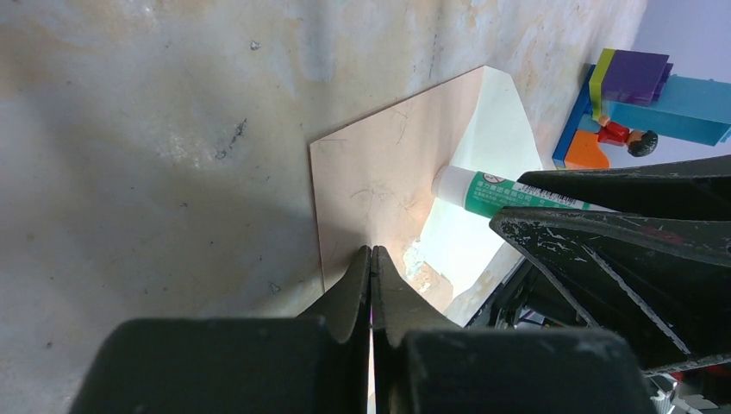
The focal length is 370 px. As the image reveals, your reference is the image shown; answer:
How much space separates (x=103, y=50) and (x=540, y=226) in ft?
0.47

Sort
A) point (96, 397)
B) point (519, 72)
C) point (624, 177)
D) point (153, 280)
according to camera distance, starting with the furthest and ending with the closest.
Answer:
point (519, 72), point (624, 177), point (153, 280), point (96, 397)

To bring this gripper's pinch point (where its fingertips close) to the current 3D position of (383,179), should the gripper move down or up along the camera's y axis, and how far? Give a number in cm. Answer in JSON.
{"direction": "up", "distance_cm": 3.0}

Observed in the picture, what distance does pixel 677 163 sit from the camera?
0.14 m

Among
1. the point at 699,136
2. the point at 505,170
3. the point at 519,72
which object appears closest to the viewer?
the point at 519,72

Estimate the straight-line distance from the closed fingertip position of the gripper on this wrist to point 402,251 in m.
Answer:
0.03

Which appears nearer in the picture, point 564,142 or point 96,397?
point 96,397

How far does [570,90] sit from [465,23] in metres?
0.22

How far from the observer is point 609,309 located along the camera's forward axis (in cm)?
14.4

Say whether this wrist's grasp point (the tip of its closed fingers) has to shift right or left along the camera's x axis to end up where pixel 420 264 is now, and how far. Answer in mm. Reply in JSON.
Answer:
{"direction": "right", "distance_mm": 26}

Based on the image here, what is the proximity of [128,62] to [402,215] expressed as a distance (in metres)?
0.12

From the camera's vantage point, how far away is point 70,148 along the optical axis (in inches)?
2.56

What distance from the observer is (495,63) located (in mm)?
186

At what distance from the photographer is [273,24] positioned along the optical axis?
0.09m

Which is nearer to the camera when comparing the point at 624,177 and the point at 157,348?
the point at 157,348

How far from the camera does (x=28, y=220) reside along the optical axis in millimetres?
64

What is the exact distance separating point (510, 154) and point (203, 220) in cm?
21.4

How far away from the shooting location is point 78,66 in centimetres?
6.2

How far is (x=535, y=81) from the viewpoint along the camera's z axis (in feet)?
0.80

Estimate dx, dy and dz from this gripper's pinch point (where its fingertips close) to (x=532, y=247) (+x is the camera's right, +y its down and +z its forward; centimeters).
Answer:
(6.6, -0.3, 0.4)

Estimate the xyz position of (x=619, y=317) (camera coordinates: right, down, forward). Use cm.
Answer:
(9.6, 4.3, 14.3)

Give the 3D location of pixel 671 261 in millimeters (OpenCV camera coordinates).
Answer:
(97, 18, 119)

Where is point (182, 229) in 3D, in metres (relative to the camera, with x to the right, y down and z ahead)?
(-0.045, 0.005, 0.087)

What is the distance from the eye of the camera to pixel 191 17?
0.238 feet

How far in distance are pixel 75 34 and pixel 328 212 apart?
8.1cm

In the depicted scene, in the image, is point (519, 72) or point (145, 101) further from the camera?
point (519, 72)

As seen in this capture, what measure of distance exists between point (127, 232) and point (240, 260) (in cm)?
3.2
